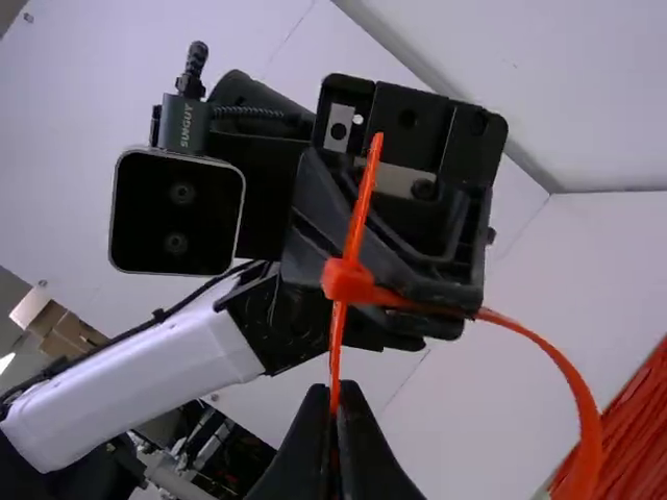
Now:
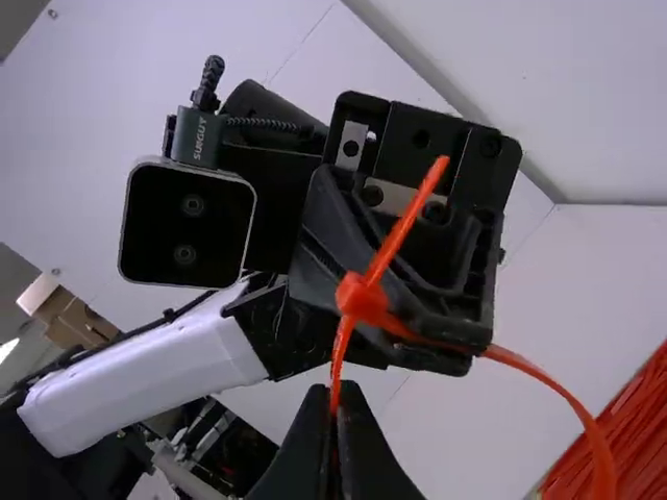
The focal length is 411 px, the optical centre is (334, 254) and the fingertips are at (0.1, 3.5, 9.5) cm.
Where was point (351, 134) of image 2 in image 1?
[338, 117]
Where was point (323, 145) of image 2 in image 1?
[311, 130]
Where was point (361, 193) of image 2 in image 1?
[350, 173]
